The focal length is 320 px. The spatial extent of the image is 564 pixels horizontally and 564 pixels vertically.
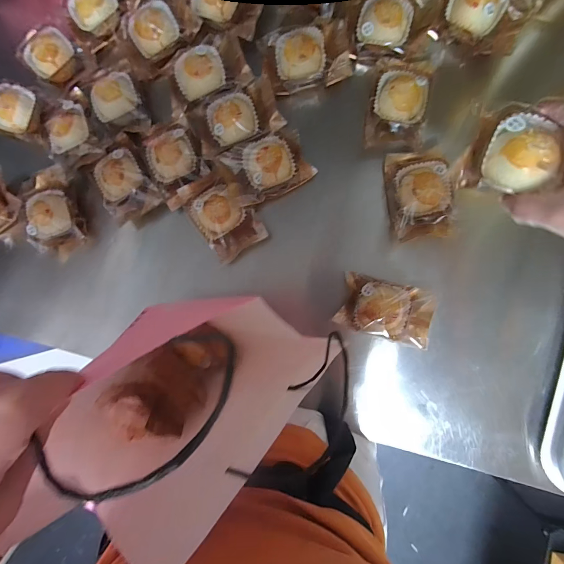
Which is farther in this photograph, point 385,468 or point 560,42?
point 385,468

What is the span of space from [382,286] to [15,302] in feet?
3.240

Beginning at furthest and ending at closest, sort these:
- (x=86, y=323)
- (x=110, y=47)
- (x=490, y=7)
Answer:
(x=86, y=323) > (x=110, y=47) > (x=490, y=7)

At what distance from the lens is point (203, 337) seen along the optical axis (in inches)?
15.12

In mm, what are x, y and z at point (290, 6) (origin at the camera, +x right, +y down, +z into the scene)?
(13, -391, 453)

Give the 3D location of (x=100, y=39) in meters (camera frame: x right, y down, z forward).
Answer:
(-0.274, -0.367, 0.482)

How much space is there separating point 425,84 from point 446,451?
1.632ft

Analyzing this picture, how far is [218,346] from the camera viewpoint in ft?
1.289

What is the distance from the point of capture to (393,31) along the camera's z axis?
42.2cm

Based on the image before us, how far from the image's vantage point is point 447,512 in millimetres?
1292

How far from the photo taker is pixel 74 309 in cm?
103.4

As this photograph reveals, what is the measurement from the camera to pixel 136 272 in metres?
1.187

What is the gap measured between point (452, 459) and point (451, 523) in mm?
1191

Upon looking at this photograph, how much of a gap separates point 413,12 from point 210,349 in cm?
51.2

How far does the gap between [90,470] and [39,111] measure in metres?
0.507

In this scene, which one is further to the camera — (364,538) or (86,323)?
(86,323)

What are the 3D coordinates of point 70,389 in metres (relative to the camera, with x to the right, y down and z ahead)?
(-0.101, 0.052, 0.153)

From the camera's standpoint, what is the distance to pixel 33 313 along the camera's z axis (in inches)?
36.70

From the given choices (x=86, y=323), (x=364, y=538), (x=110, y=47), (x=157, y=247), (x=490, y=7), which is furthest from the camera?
(x=157, y=247)

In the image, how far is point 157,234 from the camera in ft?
3.960

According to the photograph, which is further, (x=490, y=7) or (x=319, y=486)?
(x=490, y=7)

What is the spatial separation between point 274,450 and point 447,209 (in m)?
0.354

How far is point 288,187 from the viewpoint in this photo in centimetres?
43.8
